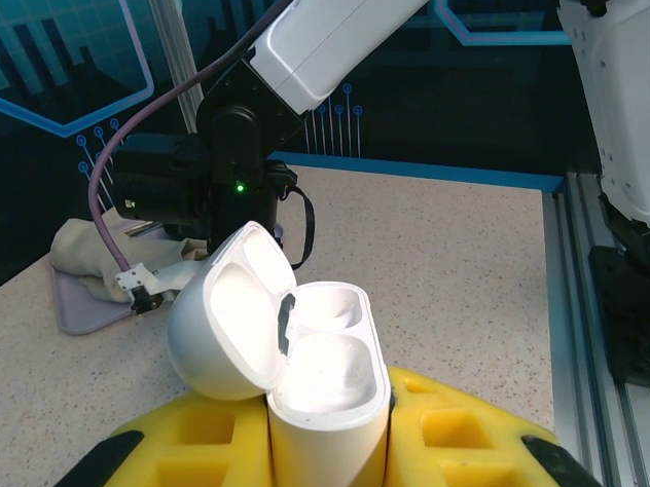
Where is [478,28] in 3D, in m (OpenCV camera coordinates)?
(0.230, -0.323, 0.594)

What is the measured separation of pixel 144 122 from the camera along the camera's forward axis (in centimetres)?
76.4

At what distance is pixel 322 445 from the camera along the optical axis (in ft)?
0.207

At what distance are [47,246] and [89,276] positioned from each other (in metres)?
0.161

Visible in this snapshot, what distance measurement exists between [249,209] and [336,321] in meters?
0.240

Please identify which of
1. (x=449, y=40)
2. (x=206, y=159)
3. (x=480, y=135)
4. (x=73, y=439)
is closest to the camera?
(x=206, y=159)

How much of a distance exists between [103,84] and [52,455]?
1.876ft

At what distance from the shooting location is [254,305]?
0.078 m

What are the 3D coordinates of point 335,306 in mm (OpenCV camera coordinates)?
(3, 15, 95)

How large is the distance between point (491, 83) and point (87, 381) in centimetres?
68.6

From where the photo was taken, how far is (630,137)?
28.9cm

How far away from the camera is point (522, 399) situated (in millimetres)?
360

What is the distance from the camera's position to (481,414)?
0.225 ft

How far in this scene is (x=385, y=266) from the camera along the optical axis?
52.0cm

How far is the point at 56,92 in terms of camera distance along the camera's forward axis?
0.603 m

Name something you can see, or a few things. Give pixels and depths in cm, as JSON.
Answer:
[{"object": "cloth", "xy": [88, 255], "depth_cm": 52.8}, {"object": "white charging case", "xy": [327, 360], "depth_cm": 7.7}]

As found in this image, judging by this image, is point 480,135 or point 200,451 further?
point 480,135
